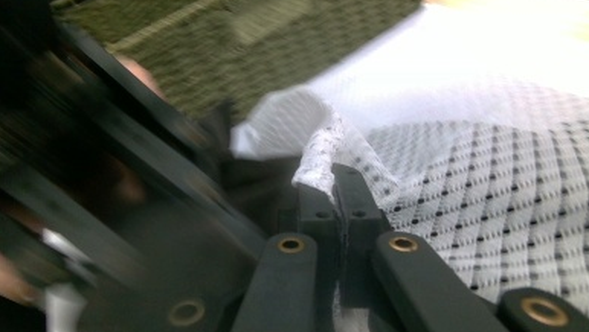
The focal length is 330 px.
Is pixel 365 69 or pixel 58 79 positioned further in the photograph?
pixel 365 69

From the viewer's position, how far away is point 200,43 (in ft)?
0.958

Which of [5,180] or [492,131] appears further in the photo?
[492,131]

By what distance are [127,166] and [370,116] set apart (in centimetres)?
23.0

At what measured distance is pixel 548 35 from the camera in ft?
0.989

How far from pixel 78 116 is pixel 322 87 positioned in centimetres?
27.0

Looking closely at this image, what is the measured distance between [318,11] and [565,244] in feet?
0.909

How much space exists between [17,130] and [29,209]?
0.98 inches

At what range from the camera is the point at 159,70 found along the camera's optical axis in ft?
0.937

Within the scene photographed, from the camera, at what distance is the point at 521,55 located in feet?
0.967

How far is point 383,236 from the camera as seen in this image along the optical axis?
0.245ft

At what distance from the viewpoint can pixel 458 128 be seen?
258 millimetres

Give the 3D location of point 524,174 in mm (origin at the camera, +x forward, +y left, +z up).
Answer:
(213, -150, -5)

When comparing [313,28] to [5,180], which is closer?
[5,180]

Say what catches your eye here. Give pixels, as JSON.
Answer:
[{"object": "mesh bag", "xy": [321, 153]}]

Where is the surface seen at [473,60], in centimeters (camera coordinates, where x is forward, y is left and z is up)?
(30.9, -16.8, 9.9)

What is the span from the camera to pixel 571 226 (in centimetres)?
18.7

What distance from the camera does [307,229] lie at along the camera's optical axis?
81mm
